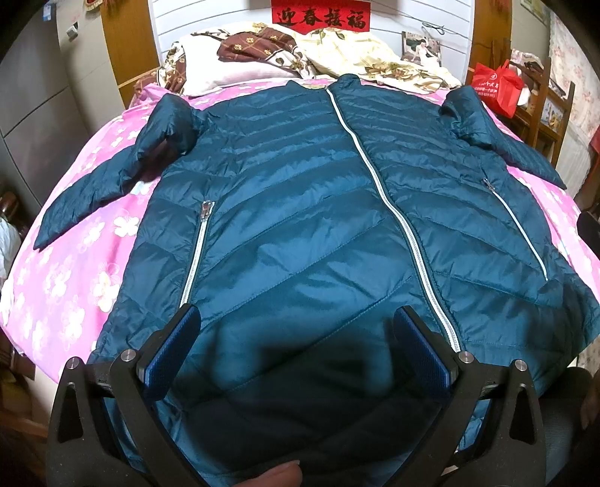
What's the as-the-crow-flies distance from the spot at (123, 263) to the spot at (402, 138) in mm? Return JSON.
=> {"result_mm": 399}
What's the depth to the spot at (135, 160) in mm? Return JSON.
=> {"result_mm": 253}
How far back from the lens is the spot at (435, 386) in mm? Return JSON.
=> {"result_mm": 62}
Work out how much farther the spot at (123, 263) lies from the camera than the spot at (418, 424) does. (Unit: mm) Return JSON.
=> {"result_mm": 119}
